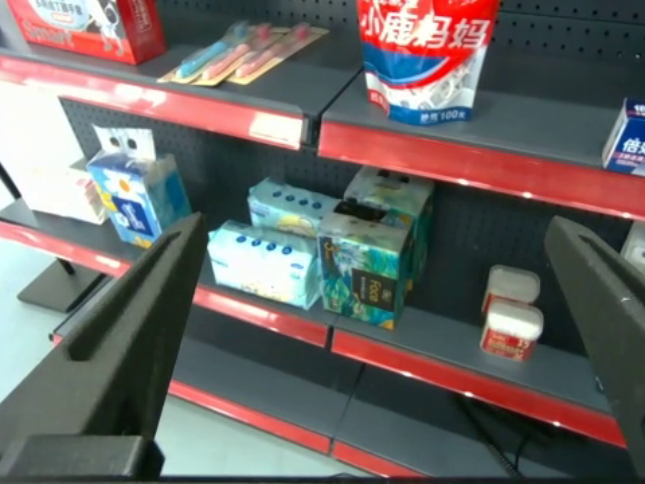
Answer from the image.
(1) Tell me the distance from the viewpoint to the surface at (432, 74).
Solution: I'd say 450 millimeters.
(2) camera to the surface at (355, 133) distance pls
Solution: Somewhere near 490 millimeters.
(3) I'd like the distance from the camera to the surface at (165, 88).
Solution: Roughly 575 millimeters from the viewpoint.
(4) distance from the surface at (88, 230) to the surface at (165, 88)?
Solution: 521 millimeters
